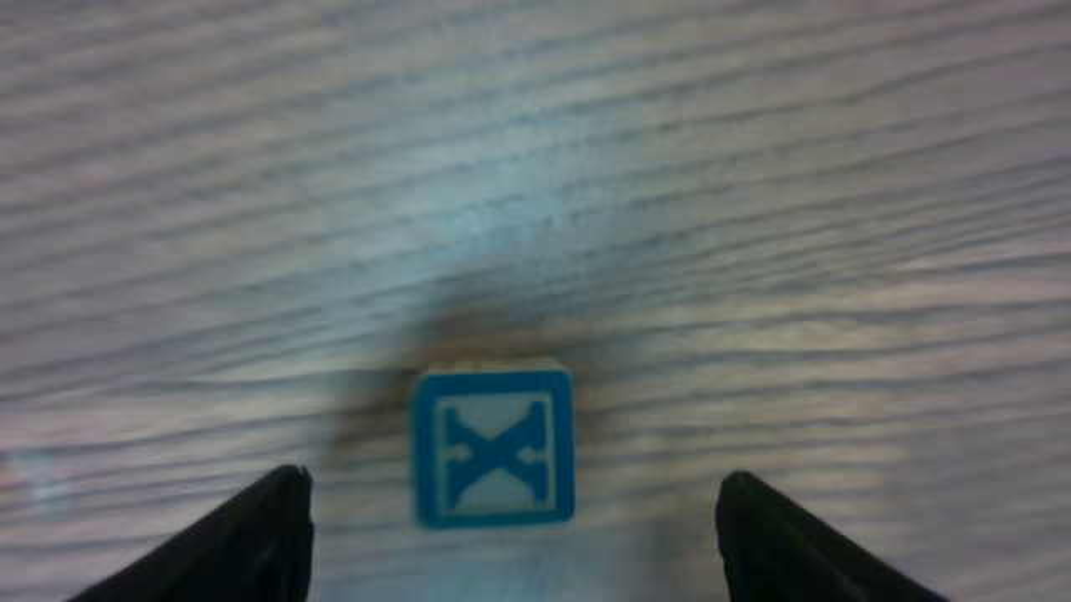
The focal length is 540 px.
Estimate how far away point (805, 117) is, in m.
0.140
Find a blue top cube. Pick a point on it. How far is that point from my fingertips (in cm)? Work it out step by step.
Where the fingertips would meet: at (529, 497), depth ≈ 9.5 cm
Blue top cube: at (492, 410), depth ≈ 10.2 cm
Forward = object depth - fingertip depth = 10.2 - 9.5 = 0.7 cm
Right of the fingertips ≈ -0.7 cm
Down from the fingertips ≈ -1.4 cm
Distance = √(forward² + right² + down²) = √(0.7² + (-0.7)² + (-1.4)²) = 1.7 cm
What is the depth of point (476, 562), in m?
0.130
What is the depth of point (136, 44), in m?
0.130
